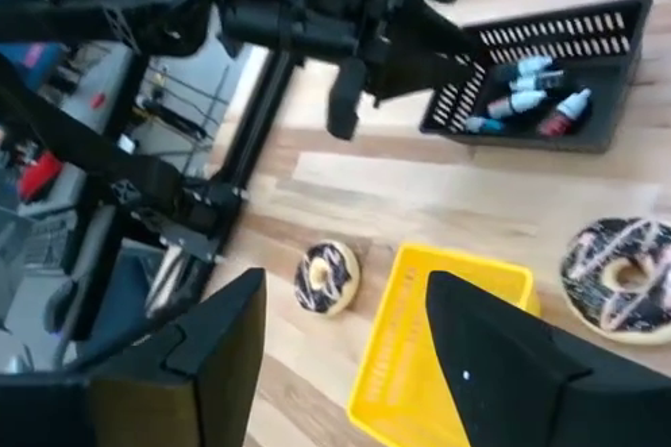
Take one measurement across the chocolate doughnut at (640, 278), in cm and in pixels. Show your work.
Real size ≈ 7.8 cm
Opposite edges: (641, 219), (641, 343)
Apparent size = 343 − 219 = 124 px
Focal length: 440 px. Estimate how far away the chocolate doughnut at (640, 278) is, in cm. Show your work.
Distance from the camera = focal length × real size / apparent size = 440 × 7.8 / 124 = 27.7 cm
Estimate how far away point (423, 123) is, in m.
0.413
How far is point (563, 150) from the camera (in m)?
0.362
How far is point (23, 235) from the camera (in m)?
1.571
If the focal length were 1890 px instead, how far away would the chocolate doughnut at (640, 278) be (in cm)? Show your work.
Distance from the camera = focal length × real size / apparent size = 1890 × 7.8 / 124 = 118.9 cm
